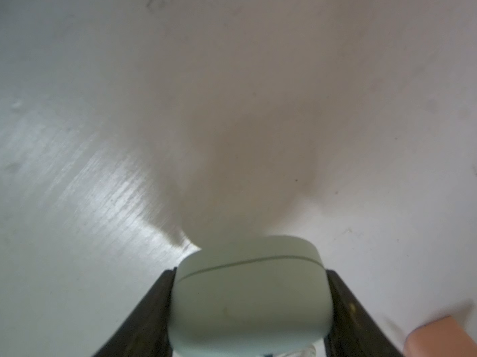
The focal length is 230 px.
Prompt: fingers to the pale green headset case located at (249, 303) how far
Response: Estimated at 23 mm.

